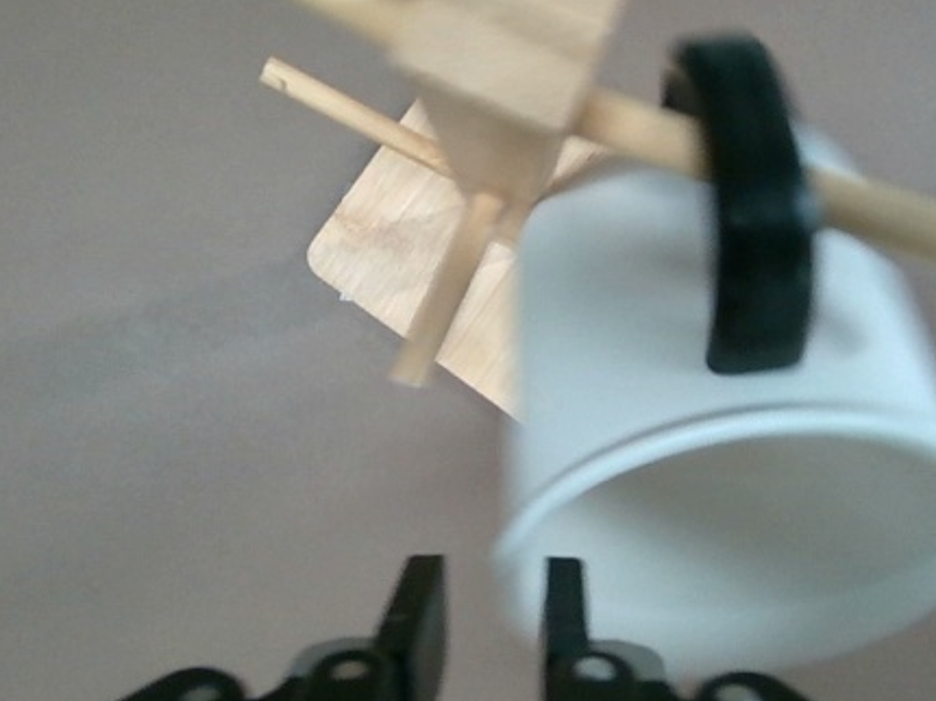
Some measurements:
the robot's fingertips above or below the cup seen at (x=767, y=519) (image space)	below
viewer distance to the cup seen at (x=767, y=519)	20.2 centimeters
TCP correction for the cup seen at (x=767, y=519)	6.4 centimeters to the right; 1.0 centimeters up
